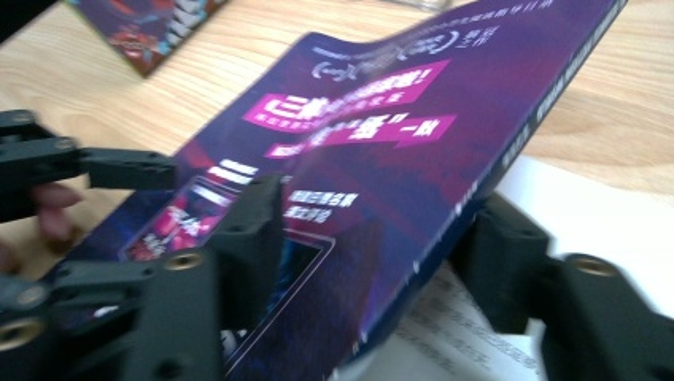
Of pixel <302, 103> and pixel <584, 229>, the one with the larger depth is pixel <302, 103>.
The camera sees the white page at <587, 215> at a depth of 15 cm.
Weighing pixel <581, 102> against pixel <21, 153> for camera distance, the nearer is pixel <21, 153>.
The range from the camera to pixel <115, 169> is 16 cm.
